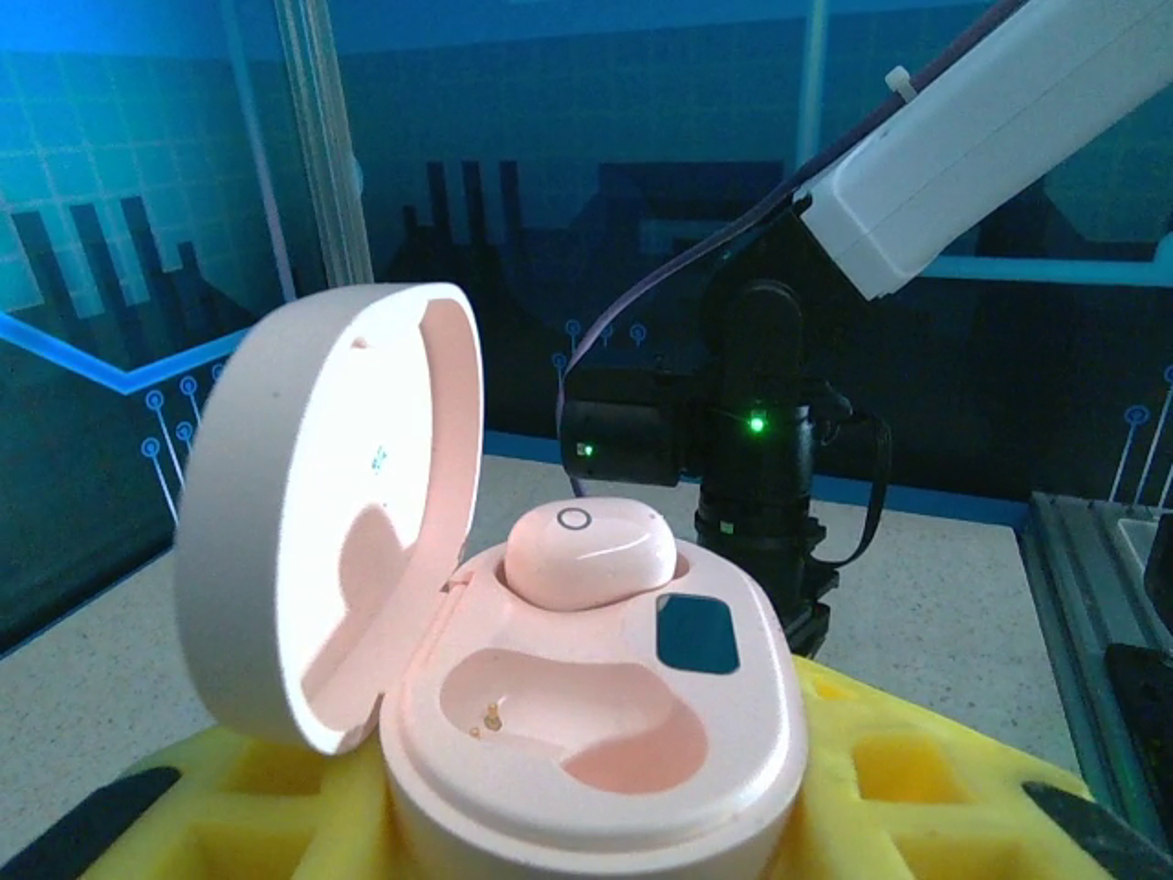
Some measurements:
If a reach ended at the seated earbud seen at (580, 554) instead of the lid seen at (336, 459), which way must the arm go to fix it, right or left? Left
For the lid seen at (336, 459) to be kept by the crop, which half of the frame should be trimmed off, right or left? Right
